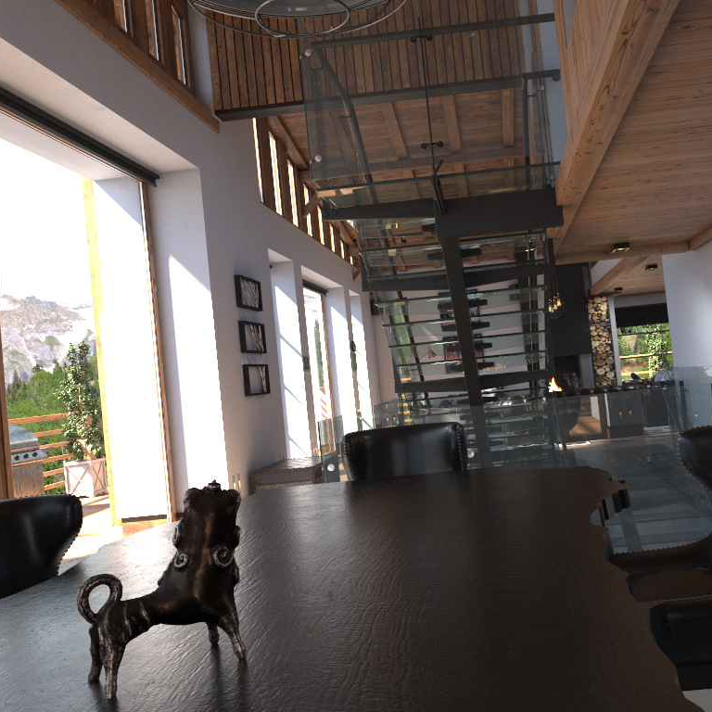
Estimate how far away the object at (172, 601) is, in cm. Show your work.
Edge pixels: (235, 490), (108, 698)
Real size ~ 33.4 cm
Apparent size = sqrt((235 - 108)**2 + (698 - 490)**2) = 244 px
Focal length ~ 820 px
Depth = focal length * real size / apparent size = 820 * 33.4 / 244 = 112.2 cm
